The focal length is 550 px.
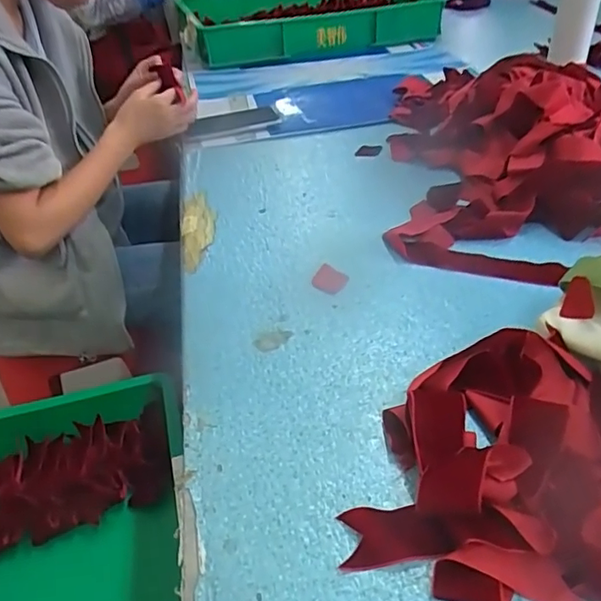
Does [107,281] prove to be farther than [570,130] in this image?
Yes

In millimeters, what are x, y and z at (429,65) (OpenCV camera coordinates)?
(264, -473, 1156)

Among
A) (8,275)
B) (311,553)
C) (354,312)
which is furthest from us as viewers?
(8,275)

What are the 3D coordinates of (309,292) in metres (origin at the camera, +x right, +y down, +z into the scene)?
(0.010, -0.007, 0.560)

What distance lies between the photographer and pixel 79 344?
86.8 cm

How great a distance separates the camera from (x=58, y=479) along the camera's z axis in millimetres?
640

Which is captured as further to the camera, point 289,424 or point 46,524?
point 46,524

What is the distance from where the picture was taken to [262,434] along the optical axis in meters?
0.41

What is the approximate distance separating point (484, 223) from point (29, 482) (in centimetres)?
60.5

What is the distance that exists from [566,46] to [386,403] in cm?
81.2

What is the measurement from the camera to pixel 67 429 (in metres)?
0.70

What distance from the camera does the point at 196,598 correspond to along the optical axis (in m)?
0.31

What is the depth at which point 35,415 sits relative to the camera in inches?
26.98

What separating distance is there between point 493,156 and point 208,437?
1.688 feet

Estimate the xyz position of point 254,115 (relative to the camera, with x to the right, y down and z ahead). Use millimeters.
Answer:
(-75, -309, 967)

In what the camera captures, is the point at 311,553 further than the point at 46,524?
No

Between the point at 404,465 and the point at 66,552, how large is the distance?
45.1cm

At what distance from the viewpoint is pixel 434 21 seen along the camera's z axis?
1259mm

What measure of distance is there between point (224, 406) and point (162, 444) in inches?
10.59

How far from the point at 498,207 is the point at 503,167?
7.3 centimetres

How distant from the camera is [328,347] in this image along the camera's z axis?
1.608ft

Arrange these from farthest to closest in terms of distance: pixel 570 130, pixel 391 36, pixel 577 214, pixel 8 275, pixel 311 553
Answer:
pixel 391 36, pixel 8 275, pixel 570 130, pixel 577 214, pixel 311 553

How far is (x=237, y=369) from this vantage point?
47.3cm
